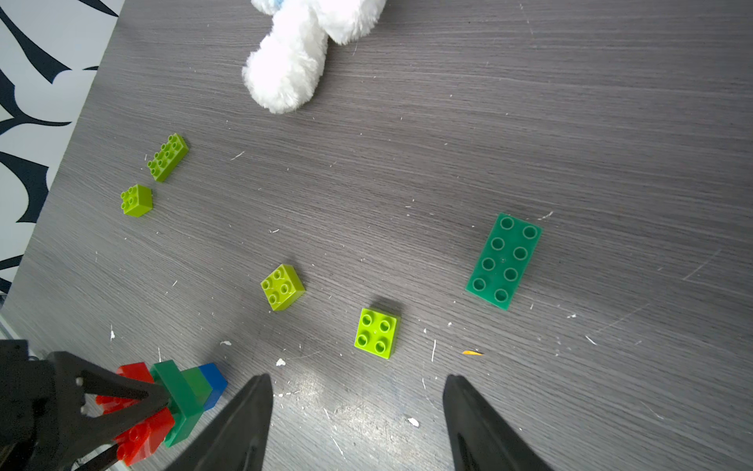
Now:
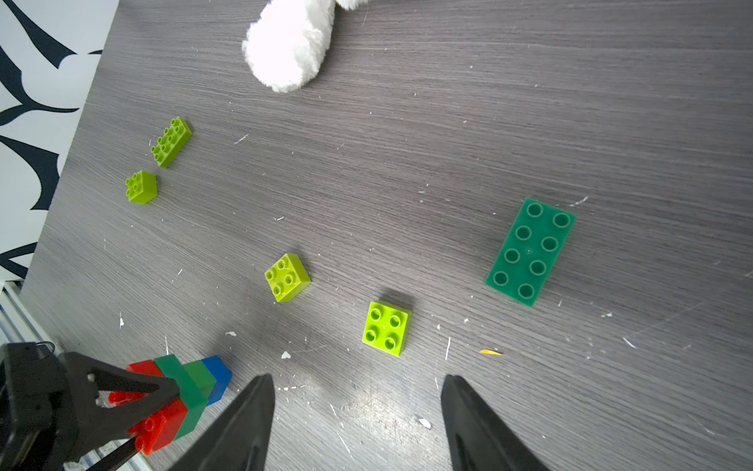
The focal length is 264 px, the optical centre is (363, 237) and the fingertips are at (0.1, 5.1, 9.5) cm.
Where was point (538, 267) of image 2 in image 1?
[511, 274]
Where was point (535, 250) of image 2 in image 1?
[508, 259]
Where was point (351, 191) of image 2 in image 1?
[343, 205]
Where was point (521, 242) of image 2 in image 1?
[495, 252]
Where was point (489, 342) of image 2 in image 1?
[470, 344]
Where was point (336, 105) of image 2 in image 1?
[329, 126]
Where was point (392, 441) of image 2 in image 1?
[383, 441]
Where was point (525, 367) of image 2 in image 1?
[503, 366]
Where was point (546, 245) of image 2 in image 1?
[518, 254]
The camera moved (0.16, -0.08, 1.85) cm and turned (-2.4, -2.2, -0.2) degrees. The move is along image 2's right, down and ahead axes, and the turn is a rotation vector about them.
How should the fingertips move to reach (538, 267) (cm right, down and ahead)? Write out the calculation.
Same point in image 1: (511, 274)
Lens distortion: small
Without the rotation = (511, 274) rotated by (2.4, 2.2, 0.2) degrees = (524, 264)
Parallax in x = 524 - 538 = -14 px
Pixels from centre = 524 - 363 = 161 px
Depth = (focal length * move right - pixels from centre * move ahead) / parallax = (264 * 0.16 - 161 * 1.85) / (-14) = (42.24 - 297.85) / (-14) = -255.61 / (-14) = 18.3 cm
Right of the camera: about 12.2 cm
Down from the camera: about 1.9 cm
Offset = (right, down, depth) - fingertips = (12.2, 1.9, 18.3) - (0.1, 5.1, 9.5) = (12.1, -3.2, 8.8) cm
Would closing now pinch that exact spot? no
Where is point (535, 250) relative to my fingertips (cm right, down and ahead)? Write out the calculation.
Same point in image 1: (508, 259)
Lens distortion: small
Without the rotation = (508, 259) rotated by (2.4, 2.2, 0.2) degrees = (521, 249)
Parallax in x = 521 - 535 = -14 px
Pixels from centre = 521 - 363 = 158 px
Depth = (focal length * move right - pixels from centre * move ahead) / parallax = (264 * 0.16 - 158 * 1.85) / (-14) = (42.24 - 292.3) / (-14) = -250.06 / (-14) = 17.9 cm
Right of the camera = (x - centre x) * depth / focal length = (535 - 363) * 17.9 / 264 = 11.7 cm
Down from the camera = (y - centre y) * depth / focal length = (250 - 237) * 17.9 / 264 = 0.9 cm
Offset = (right, down, depth) - fingertips = (11.7, 0.9, 17.9) - (0.1, 5.1, 9.5) = (11.6, -4.2, 8.4) cm
Would closing now pinch that exact spot? no
